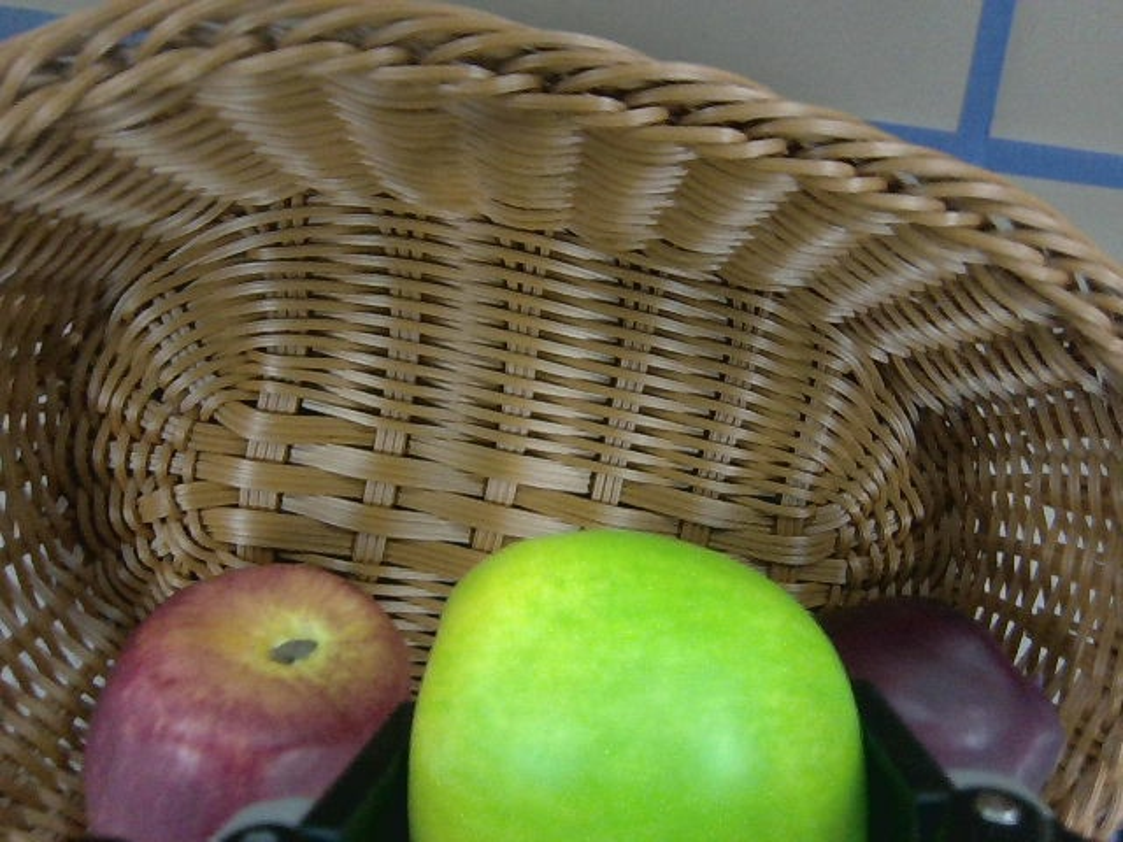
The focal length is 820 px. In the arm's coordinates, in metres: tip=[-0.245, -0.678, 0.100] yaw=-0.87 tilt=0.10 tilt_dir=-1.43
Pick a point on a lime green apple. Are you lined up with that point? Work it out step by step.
Lime green apple: pixel (625, 685)
Spot straight below the gripper: (577, 557)
Offset right in the image ≈ -0.004 m
Offset up in the image ≈ 0.023 m (as if seen from straight overhead; perspective puts the point's pixel below the landing spot)
Image right, in the arm's axes = (cos(yaw), sin(yaw)) = (cos(-0.87), sin(-0.87)) = (0.645, -0.764)
Image up, in the arm's axes = (-sin(yaw), cos(yaw)) = (0.764, 0.645)
Move = offset right × image right + offset up × image up = -0.004 × (0.645, -0.764) + 0.023 × (0.764, 0.645) = (0.015, 0.018) m
Target = tip + move = (-0.245, -0.678) + (0.015, 0.018) = (-0.230, -0.660) m
Distance to move = √(0.015² + 0.018²) = 0.023 m
Lined up (within 0.02 m)? 0.023 ≥ 0.02, so no
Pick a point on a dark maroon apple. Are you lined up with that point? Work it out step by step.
Dark maroon apple: pixel (255, 683)
Spot straight below the gripper: (577, 557)
Offset right in the image ≈ -0.080 m
Offset up in the image ≈ -0.005 m
Image right, in the arm's axes = (cos(yaw), sin(yaw)) = (cos(-0.87), sin(-0.87)) = (0.645, -0.764)
Image up, in the arm's axes = (-sin(yaw), cos(yaw)) = (0.764, 0.645)
Move = offset right × image right + offset up × image up = -0.080 × (0.645, -0.764) + (-0.005) × (0.764, 0.645) = (-0.055, 0.058) m
Target = tip + move = (-0.245, -0.678) + (-0.055, 0.058) = (-0.300, -0.620) m
Distance to move = √((-0.055)² + 0.058²) = 0.080 m
Lined up (within 0.02 m)? 0.080 ≥ 0.02, so no
